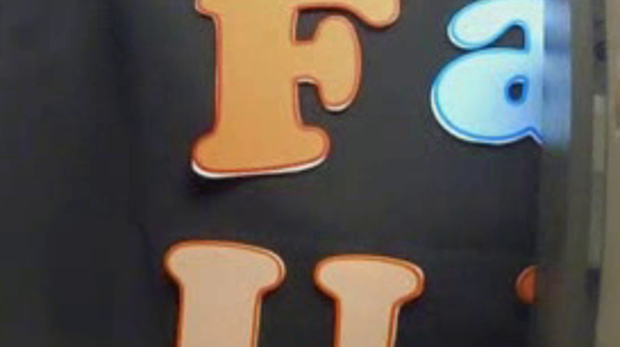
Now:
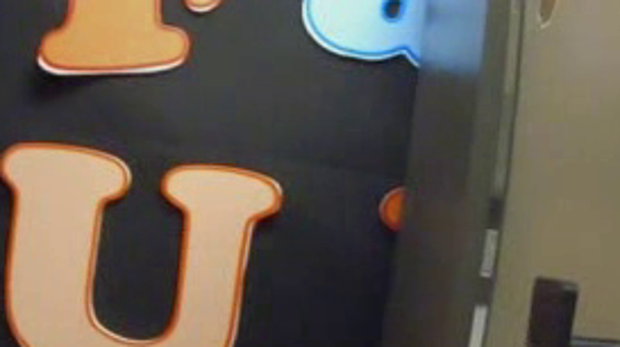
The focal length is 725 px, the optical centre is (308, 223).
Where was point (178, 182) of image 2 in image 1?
[328, 272]
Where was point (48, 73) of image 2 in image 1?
[202, 177]
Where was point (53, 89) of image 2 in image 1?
[208, 191]
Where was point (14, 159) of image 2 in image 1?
[177, 257]
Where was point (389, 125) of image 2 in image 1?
[519, 207]
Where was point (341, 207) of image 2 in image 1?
[480, 286]
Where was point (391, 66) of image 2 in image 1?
[518, 149]
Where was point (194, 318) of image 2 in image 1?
out of view
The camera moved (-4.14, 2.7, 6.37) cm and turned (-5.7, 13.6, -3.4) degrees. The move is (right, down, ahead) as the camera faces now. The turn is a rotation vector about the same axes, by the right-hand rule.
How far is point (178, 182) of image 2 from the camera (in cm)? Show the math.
Match in image 1: (328, 272)
Lens distortion: too large to triangulate
Depth ≈ 94.5 cm
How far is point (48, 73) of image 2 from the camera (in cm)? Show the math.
Match in image 1: (202, 177)
Lens distortion: too large to triangulate
Depth ≈ 94.7 cm
